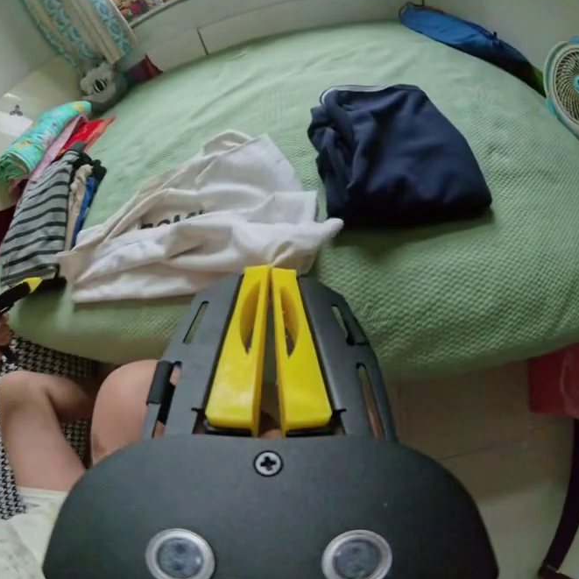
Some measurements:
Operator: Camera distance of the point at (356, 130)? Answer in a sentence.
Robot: Seen from the camera, the point at (356, 130) lies at a depth of 27.3 centimetres.
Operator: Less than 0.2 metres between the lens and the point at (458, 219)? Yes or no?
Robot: No
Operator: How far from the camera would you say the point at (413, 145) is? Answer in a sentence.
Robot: Relative to the camera, the point at (413, 145) sits at a depth of 28.2 centimetres.
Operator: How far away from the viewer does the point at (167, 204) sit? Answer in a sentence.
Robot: Measured from the camera, the point at (167, 204) is 38.9 centimetres away.
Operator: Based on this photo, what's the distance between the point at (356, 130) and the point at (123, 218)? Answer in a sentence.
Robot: The vector from the point at (356, 130) to the point at (123, 218) has a length of 44.2 centimetres.
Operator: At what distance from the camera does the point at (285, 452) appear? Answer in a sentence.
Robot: The point at (285, 452) lies at roughly 4.9 centimetres from the camera.
